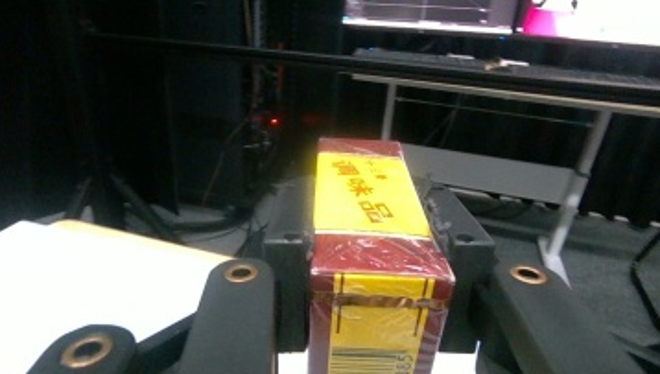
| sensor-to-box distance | 0.07 m |
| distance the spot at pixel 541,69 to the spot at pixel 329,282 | 1.48 m |
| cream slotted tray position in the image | not found |
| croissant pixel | no croissant in view |
